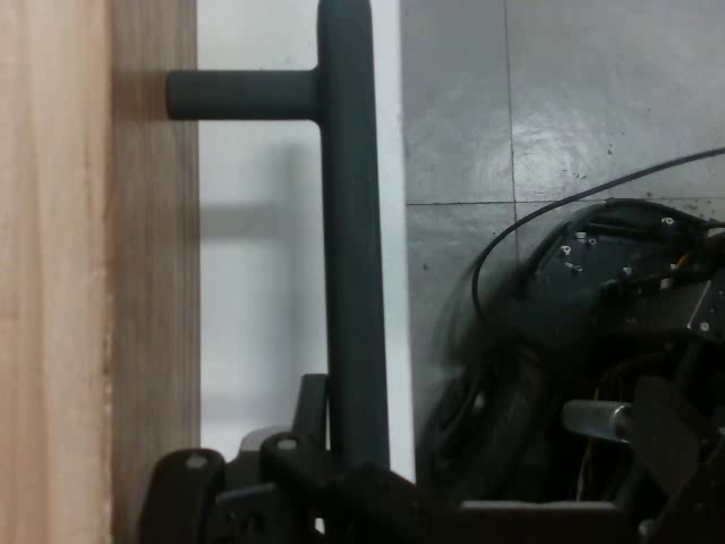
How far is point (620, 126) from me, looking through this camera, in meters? 0.900 m.
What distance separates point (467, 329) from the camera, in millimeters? 860 mm.
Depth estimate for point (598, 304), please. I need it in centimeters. 70.1 cm.
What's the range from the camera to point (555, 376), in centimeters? 68.7 cm.
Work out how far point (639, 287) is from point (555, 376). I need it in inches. 4.8 in.
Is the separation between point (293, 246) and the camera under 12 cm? No.
